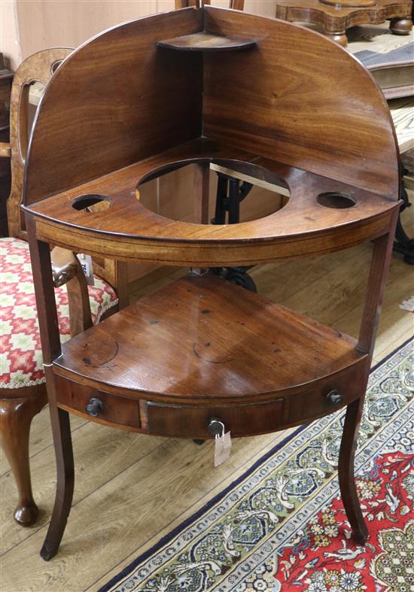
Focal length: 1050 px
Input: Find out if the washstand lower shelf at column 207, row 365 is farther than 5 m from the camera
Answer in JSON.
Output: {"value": false}
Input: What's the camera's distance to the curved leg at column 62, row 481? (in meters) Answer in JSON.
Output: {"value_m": 1.99}
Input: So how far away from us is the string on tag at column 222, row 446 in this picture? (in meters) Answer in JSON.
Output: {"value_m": 1.83}
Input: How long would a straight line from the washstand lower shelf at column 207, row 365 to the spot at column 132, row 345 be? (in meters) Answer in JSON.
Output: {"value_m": 0.15}
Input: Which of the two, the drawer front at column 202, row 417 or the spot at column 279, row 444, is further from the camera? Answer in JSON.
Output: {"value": "spot at column 279, row 444"}
